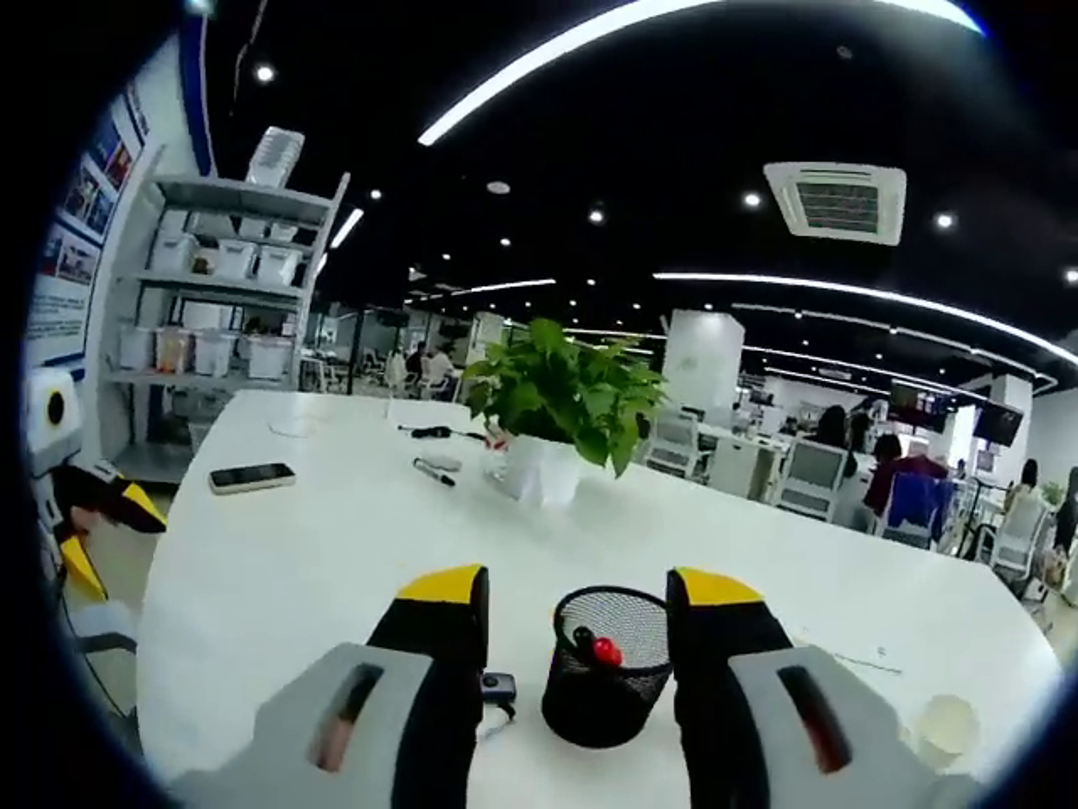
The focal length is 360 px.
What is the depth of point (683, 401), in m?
4.680
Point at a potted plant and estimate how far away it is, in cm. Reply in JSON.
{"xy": [566, 400], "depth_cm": 56.6}
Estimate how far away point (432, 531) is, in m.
0.450
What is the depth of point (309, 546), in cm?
31.7
